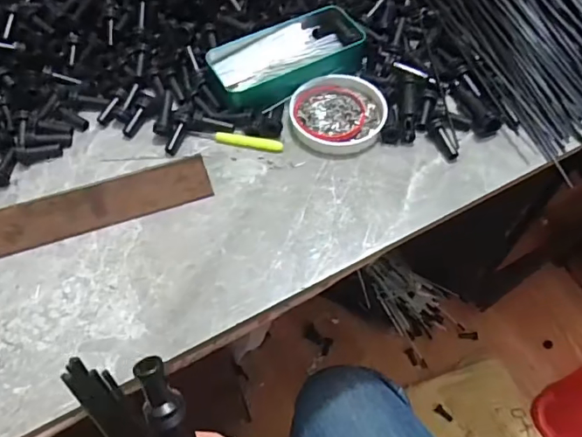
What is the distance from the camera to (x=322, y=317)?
1.23 meters

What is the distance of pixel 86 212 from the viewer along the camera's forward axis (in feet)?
1.38

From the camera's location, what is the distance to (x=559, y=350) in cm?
121.1

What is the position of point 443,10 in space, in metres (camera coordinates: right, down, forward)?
(0.166, -0.227, 0.547)

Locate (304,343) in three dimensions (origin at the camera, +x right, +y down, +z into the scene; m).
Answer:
(0.033, 0.305, 1.222)

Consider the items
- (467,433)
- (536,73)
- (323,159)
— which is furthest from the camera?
(467,433)

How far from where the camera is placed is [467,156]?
18.16 inches

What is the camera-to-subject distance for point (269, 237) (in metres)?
0.42

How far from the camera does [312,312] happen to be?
123.1 centimetres

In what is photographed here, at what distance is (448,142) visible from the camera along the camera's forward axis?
0.46 meters

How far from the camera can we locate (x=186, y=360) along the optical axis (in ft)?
1.23

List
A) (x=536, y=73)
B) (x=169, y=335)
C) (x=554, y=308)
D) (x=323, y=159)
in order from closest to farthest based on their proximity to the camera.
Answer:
(x=169, y=335) < (x=323, y=159) < (x=536, y=73) < (x=554, y=308)

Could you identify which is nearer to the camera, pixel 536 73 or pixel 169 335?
pixel 169 335

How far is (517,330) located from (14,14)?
118.8 centimetres

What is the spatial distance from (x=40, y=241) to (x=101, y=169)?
0.279 ft

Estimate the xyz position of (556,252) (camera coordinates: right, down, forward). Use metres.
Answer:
(0.693, 0.088, 1.314)

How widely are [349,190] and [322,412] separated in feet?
0.82

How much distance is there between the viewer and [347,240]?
1.358 feet

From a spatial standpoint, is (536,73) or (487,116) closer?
(487,116)

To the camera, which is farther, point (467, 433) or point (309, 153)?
point (467, 433)

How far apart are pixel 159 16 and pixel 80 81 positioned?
12.2cm

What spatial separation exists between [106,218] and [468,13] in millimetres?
430

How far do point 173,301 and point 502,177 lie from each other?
0.30 m
